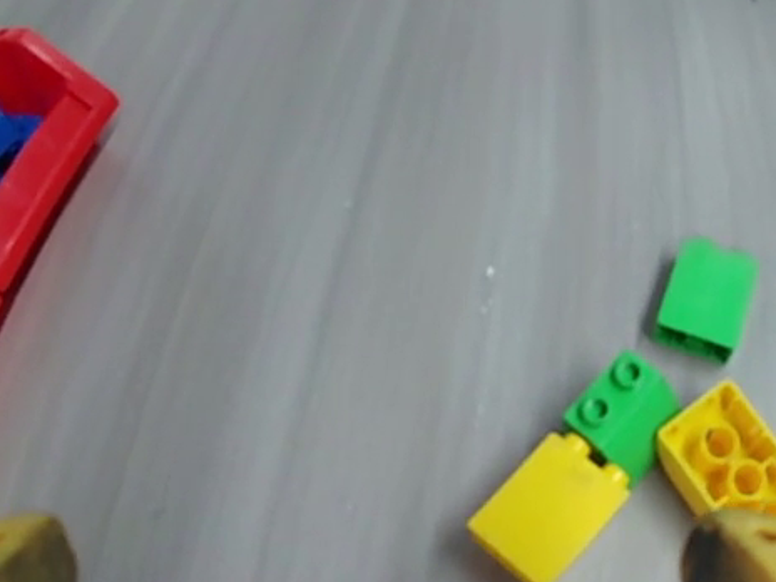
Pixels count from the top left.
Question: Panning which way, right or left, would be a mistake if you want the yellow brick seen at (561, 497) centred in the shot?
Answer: left

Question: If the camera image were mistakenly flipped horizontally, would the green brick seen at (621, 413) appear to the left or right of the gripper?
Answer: left

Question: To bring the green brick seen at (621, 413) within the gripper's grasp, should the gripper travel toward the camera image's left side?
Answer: no

